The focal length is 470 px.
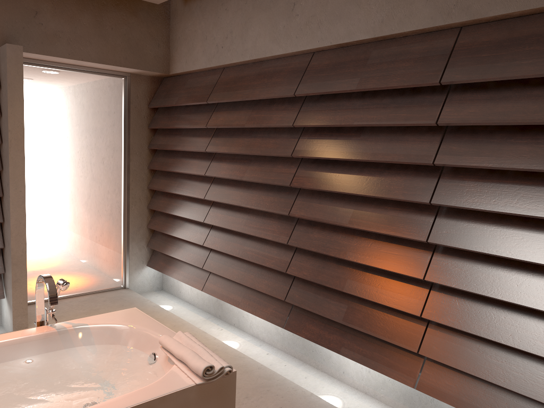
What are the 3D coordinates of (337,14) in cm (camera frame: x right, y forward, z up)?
(38, 275, 111)

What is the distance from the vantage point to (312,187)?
2.86 m

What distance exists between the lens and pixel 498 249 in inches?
80.6

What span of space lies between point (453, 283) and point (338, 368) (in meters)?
1.13

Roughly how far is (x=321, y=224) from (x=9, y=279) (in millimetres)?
2272

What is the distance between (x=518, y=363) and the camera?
2052 mm

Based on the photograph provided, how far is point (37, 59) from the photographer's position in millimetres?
3721

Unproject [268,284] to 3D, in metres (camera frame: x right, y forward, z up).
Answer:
(-0.03, 3.26, -0.56)

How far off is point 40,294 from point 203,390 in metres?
1.00

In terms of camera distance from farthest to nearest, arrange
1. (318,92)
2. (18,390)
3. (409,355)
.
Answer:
(318,92), (409,355), (18,390)

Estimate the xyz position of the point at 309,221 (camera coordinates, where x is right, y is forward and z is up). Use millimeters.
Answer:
(239, 3009, -110)

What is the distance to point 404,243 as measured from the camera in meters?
2.48

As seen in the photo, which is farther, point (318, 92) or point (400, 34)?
point (318, 92)

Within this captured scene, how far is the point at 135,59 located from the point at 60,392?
2.97 metres

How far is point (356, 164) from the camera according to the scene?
2.71 metres

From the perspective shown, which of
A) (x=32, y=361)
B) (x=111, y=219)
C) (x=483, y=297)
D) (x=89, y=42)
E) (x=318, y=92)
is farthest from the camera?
(x=111, y=219)

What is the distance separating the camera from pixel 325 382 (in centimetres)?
297

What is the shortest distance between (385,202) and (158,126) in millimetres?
2471

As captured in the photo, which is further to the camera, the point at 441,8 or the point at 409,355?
the point at 409,355

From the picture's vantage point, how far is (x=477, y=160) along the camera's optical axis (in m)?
2.10

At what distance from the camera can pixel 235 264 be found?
3576mm

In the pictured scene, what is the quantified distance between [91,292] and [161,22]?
2.49 metres

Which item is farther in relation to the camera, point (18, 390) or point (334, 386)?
point (334, 386)
